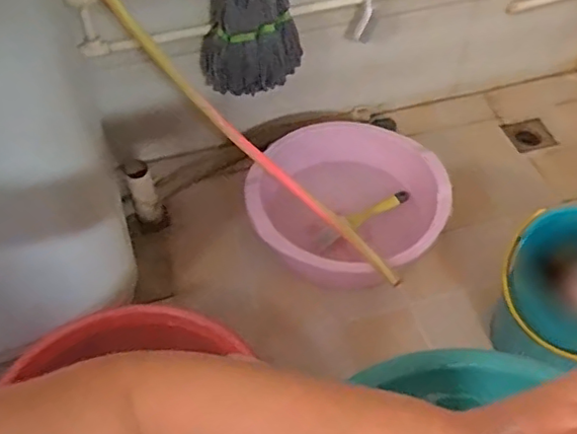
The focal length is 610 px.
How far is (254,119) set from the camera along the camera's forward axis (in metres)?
1.47

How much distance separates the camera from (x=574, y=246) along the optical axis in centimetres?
106.8

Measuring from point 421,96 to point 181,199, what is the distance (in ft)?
2.23

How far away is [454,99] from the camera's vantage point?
63.47 inches

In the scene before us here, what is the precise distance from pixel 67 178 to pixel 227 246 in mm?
511

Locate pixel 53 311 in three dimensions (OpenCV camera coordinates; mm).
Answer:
(-350, 141, 913)

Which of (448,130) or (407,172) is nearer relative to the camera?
(407,172)

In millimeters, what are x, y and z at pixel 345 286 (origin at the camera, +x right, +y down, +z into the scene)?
(113, 137, 1212)

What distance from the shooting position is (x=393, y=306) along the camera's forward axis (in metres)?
1.24

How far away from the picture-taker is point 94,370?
34.8 cm

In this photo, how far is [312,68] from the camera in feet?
4.63

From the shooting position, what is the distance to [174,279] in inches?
49.17

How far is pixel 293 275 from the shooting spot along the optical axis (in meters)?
1.23

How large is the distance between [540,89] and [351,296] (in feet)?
2.76

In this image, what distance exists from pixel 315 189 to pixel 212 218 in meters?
0.23

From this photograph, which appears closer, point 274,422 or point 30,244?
point 274,422

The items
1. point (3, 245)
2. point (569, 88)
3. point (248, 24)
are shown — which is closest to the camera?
point (3, 245)

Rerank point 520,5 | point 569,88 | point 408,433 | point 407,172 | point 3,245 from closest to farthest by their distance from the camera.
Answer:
1. point 408,433
2. point 3,245
3. point 407,172
4. point 520,5
5. point 569,88

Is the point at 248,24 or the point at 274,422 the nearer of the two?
the point at 274,422

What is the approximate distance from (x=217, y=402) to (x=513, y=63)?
1516 millimetres

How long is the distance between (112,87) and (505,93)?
1023 millimetres

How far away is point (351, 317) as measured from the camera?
125.2 cm

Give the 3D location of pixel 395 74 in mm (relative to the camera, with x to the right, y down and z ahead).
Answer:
(265, -353, 1523)
